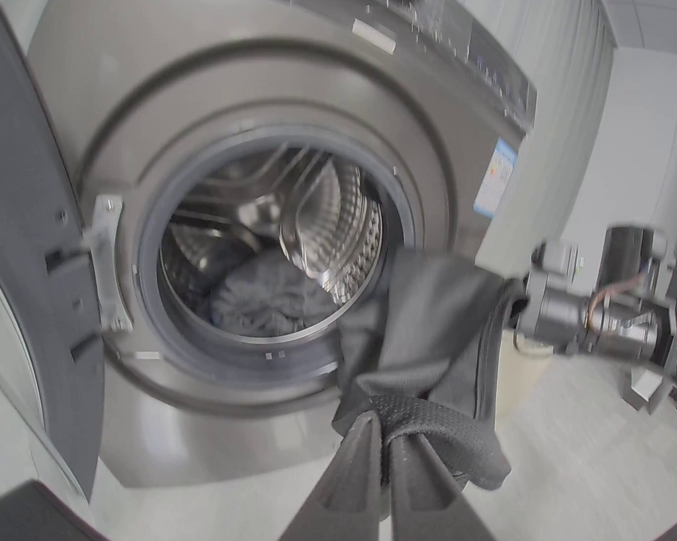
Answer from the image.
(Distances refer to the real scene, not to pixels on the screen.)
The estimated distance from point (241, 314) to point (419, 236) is 0.304m.
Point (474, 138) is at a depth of 0.277m.
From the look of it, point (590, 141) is 1.369m from the camera.
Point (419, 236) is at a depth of 0.324m.
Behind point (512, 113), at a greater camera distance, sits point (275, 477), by 0.172m.
